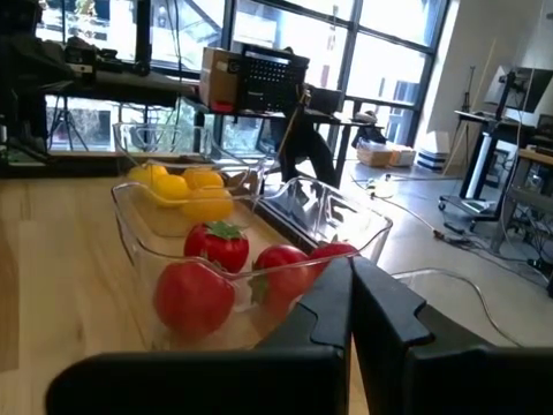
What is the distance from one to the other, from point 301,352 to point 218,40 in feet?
13.719

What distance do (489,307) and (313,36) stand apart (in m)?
3.580

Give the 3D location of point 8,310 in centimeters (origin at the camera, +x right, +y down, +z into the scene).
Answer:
(-23.4, 9.1, 35.6)

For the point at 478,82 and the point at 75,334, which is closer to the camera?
the point at 75,334

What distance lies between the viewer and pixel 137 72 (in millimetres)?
1122

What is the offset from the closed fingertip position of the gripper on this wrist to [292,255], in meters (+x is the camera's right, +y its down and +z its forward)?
(-0.007, 0.028, 0.262)

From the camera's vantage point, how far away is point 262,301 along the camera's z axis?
12.77 inches

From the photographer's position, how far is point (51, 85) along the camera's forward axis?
0.480 m

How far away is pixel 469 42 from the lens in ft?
16.894

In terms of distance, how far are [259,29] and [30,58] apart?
4.016m

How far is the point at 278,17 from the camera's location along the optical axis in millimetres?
4134

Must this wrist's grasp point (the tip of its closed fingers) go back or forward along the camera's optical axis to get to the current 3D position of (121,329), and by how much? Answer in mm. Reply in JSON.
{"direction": "forward", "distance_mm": 242}

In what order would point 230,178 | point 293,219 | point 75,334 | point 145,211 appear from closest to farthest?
point 75,334
point 145,211
point 293,219
point 230,178

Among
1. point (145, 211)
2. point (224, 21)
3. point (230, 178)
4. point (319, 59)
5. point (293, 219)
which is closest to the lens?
point (145, 211)

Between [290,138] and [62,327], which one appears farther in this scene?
[290,138]

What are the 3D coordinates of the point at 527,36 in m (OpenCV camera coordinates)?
(3.718, -2.552, 5.149)

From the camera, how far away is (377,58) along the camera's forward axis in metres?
4.924

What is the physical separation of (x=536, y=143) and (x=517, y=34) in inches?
134.54

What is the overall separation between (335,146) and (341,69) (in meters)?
1.592

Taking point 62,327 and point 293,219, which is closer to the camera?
point 62,327

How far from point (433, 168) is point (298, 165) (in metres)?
3.360

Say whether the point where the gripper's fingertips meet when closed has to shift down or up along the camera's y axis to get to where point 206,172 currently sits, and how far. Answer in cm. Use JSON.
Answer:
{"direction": "up", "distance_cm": 7.6}

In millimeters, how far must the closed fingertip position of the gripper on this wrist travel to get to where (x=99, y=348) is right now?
291

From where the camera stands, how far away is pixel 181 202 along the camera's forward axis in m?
0.539

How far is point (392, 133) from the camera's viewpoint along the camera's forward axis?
219.33 inches

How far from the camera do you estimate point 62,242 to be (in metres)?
0.477

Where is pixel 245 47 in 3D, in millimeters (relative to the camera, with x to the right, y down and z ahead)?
(-190, -1028, 2447)
